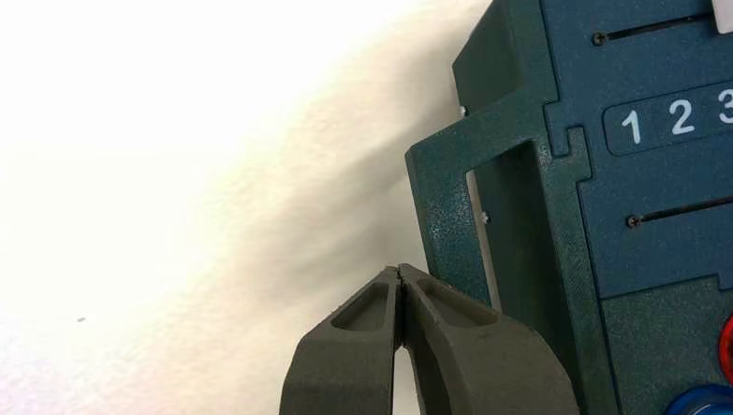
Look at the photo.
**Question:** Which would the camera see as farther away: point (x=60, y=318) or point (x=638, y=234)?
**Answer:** point (x=60, y=318)

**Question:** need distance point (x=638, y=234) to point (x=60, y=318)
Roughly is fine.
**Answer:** approx. 264 mm

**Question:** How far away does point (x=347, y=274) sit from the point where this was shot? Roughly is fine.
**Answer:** approx. 212 mm

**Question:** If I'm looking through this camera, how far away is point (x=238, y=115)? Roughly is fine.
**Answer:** approx. 209 mm

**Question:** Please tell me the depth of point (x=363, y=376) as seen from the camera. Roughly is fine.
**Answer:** approx. 71 mm

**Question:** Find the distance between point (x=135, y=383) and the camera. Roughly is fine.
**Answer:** approx. 212 mm

